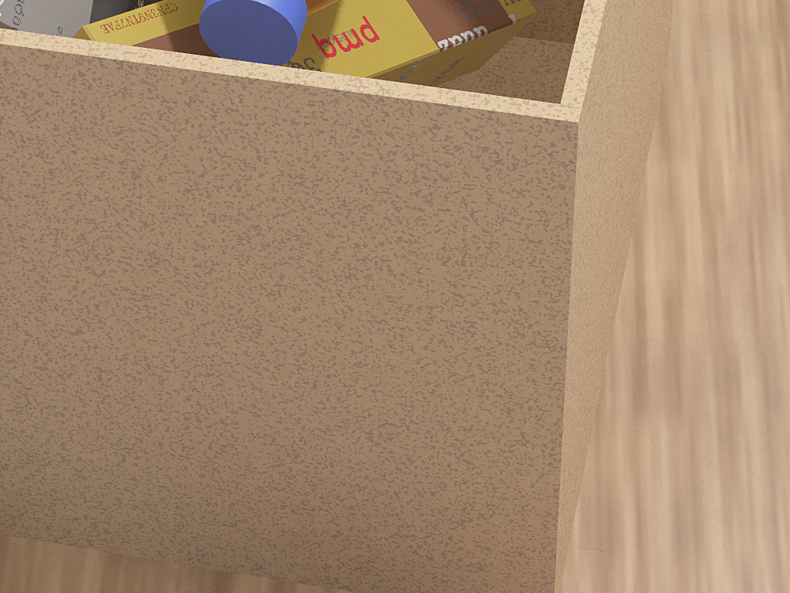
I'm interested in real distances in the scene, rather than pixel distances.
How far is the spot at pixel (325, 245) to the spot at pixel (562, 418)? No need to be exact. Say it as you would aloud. Nine centimetres.
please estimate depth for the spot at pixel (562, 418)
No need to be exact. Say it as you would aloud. Seventy-seven centimetres.
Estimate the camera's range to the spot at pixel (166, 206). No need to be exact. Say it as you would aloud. Seventy-four centimetres.
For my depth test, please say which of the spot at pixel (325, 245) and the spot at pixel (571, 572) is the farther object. The spot at pixel (571, 572).
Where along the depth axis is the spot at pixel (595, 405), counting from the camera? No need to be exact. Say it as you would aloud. Ninety centimetres.
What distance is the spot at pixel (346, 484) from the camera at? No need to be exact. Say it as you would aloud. Eighty-one centimetres.
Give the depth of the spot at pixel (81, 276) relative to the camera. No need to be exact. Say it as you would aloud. Seventy-six centimetres.
